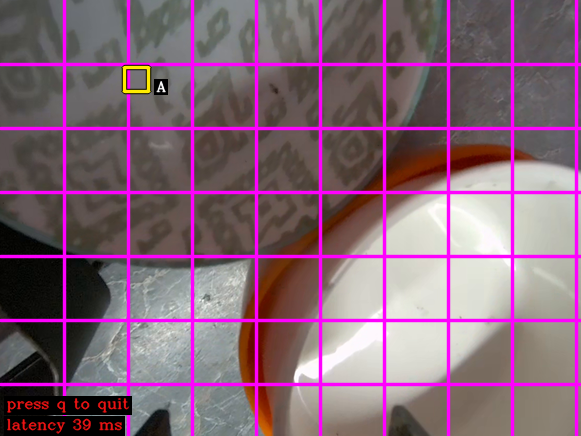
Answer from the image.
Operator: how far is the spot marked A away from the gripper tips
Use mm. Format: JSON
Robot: {"estimate_mm": 105}
